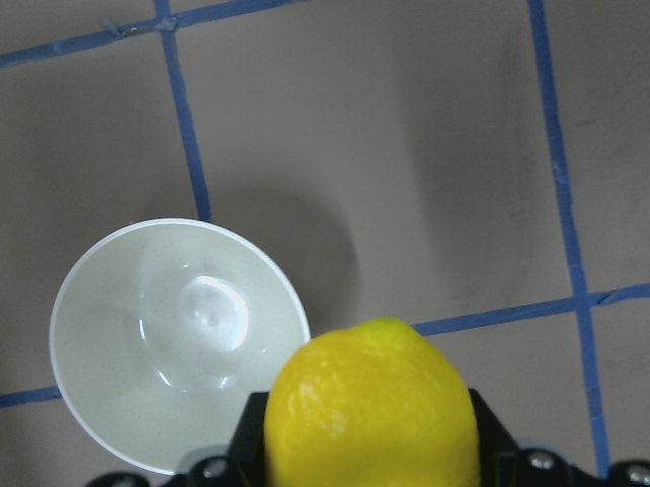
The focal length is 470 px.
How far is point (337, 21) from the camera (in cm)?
31.4
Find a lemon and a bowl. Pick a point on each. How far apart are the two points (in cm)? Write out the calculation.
Lemon: pixel (369, 408), depth ~ 12.0 cm
Bowl: pixel (177, 320), depth ~ 33.9 cm
Offset in the image plane ~ 11.9 cm
Depth offset = 33.9 - 12.0 = 21.9 cm
Straight-line distance = sqrt(offset in the image plane**2 + depth offset**2) = sqrt(11.9**2 + 21.9**2) = 24.9 cm
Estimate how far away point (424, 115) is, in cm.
31.8
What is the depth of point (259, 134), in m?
0.32
